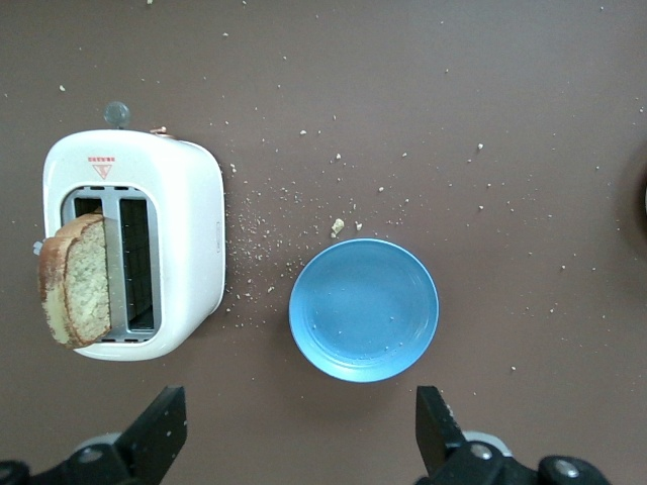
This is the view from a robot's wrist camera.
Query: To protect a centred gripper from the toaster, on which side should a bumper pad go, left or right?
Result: Left
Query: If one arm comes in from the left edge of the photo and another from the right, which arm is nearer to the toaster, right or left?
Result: Left
